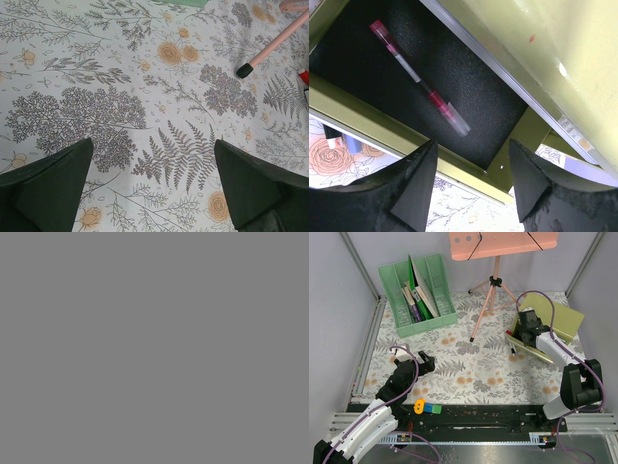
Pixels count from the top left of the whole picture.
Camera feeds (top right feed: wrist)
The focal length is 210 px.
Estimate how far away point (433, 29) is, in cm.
20.7
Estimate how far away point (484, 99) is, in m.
0.256
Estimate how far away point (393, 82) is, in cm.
20.2
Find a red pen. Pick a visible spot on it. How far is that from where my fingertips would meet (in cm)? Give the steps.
Where the fingertips would meet: pixel (472, 144), depth ≈ 14.9 cm
Red pen: pixel (417, 79), depth ≈ 21.2 cm
Ahead = object depth − fingertip depth = 21.2 − 14.9 = 6.3 cm
Right of the fingertips ≈ -5.6 cm
Down from the fingertips ≈ -5.7 cm
Total distance = √(ahead² + right² + down²) = √(6.3² + (-5.6)² + (-5.7)²) = 10.2 cm
